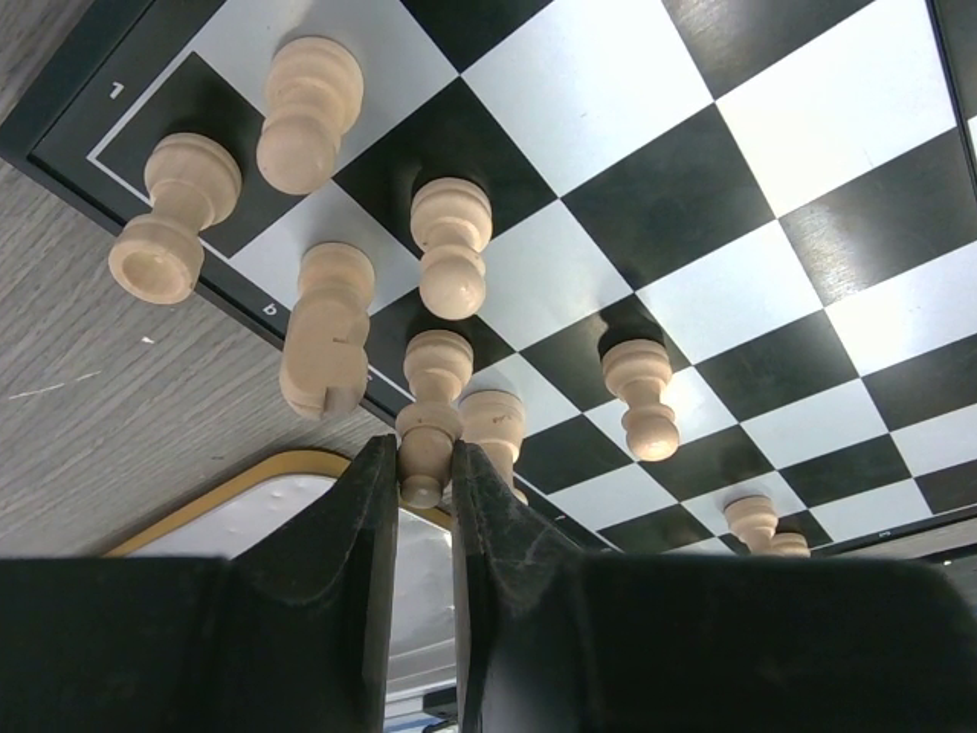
Compute the depth of the board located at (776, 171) in camera coordinates. Use m. Roughly is fine. -> 0.12 m
Do we move right or left to line up with the board? -> right
